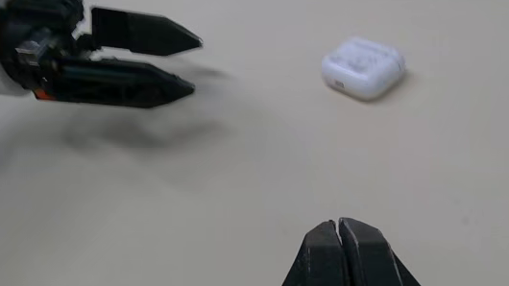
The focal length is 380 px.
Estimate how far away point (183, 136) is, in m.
0.266
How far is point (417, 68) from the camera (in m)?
0.263
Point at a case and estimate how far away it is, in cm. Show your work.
Pixel: (363, 67)
Edge pixels: (325, 55), (398, 82)
Size in the image = √((398 - 325)² + (82 - 55)²) = 78 px
Actual size ≈ 5.5 cm
Distance = focal length × actual size / size in the image = 380 × 5.5 / 78 = 26.8 cm
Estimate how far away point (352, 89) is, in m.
0.254
